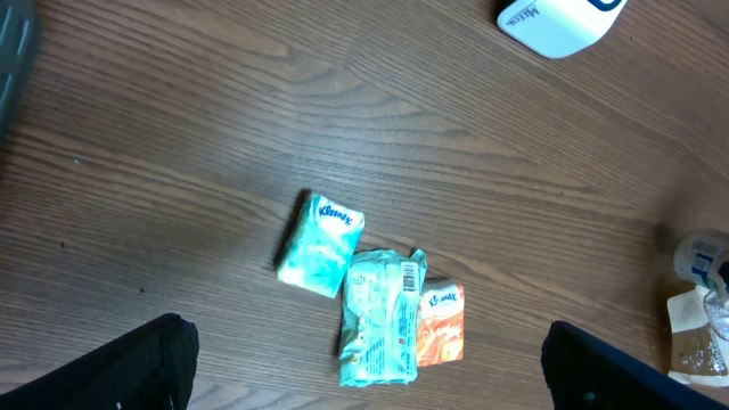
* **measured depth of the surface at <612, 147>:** 43.1cm
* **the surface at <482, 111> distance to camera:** 36.6cm
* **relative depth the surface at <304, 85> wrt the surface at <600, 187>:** -12.5cm
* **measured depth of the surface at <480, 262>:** 38.5cm
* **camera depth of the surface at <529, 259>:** 40.7cm
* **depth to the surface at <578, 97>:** 40.5cm
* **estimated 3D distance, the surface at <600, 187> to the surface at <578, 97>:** 11.0cm
